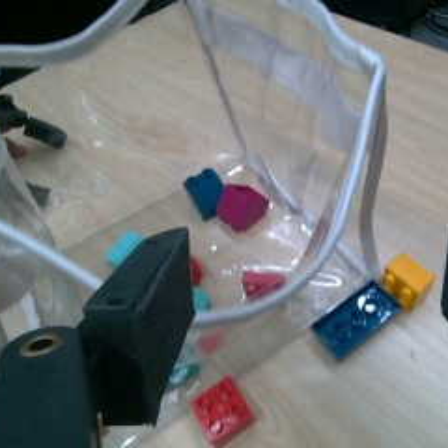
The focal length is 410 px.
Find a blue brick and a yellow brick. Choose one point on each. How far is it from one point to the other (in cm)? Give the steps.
Blue brick: pixel (353, 322), depth ≈ 29.8 cm
Yellow brick: pixel (406, 280), depth ≈ 29.3 cm
Gap in the image plane ≈ 4.8 cm
Depth gap = 29.8 − 29.3 = 0.5 cm
Straight-line distance = √(gap in the image plane² + depth gap²) = √(4.8² + 0.5²) = 4.8 cm
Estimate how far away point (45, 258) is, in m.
0.12
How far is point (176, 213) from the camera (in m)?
0.39
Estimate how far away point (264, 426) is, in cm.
27.1
